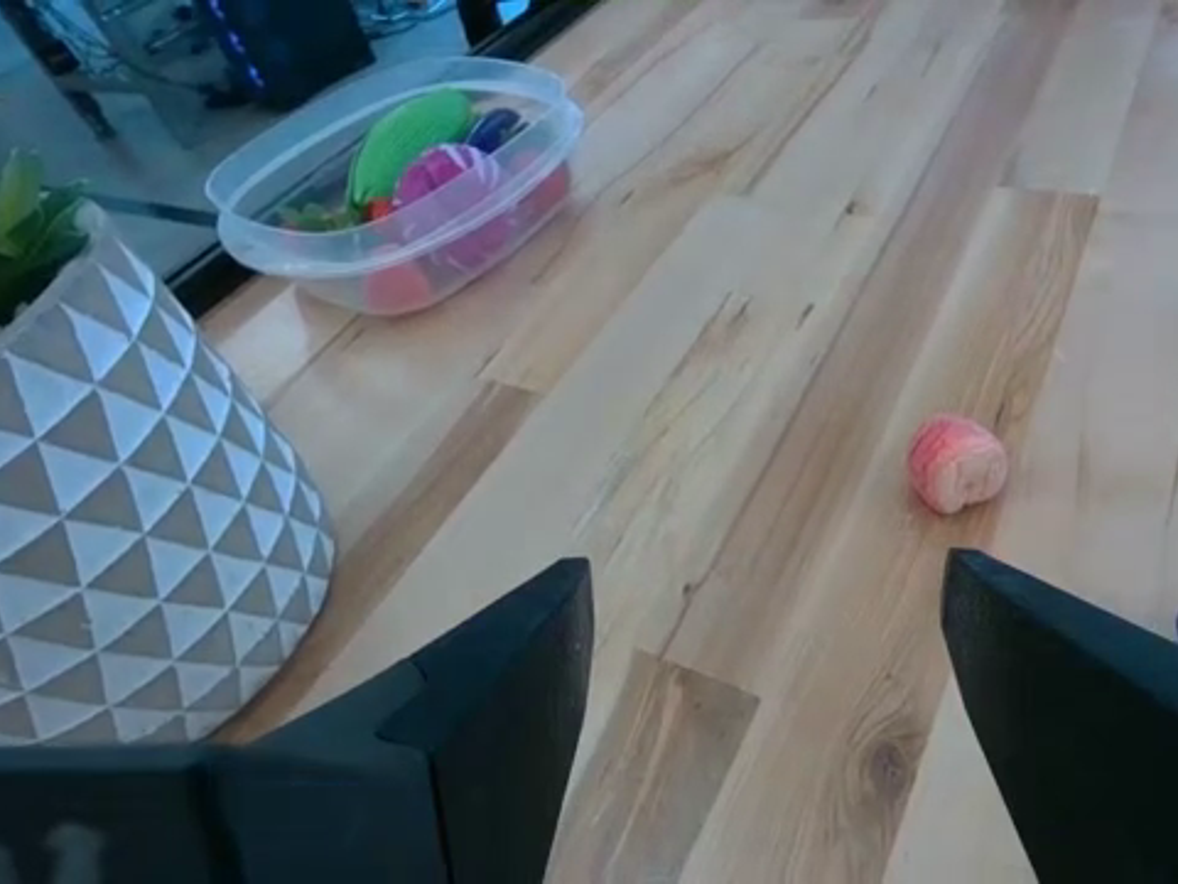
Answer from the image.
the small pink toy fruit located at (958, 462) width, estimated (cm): 2.9
